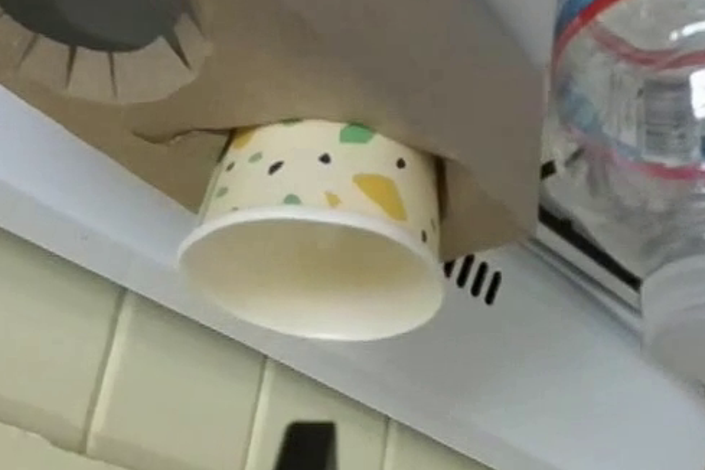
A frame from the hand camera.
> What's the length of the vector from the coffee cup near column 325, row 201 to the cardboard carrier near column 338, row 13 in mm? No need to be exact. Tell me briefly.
55 millimeters or so.
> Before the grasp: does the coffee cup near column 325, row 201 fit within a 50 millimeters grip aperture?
nope
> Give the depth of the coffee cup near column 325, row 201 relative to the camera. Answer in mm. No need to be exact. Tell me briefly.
323 millimeters from the camera.
